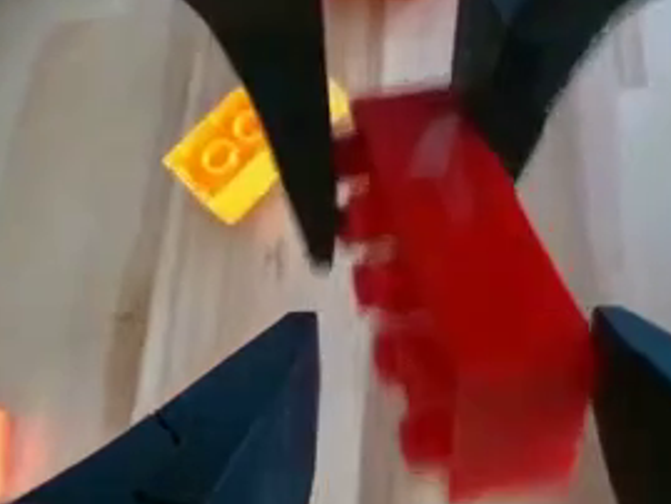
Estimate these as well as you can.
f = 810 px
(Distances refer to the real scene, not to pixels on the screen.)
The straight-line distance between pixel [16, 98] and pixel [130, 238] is 10.6 centimetres.
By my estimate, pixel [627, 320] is 10.0 centimetres from the camera.
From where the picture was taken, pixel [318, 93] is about 11.5 centimetres away.
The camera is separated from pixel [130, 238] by 32.8 centimetres.
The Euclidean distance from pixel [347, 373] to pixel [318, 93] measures 17.5 centimetres.
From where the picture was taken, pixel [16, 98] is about 37.9 centimetres away.
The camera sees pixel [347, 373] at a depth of 27.8 centimetres.
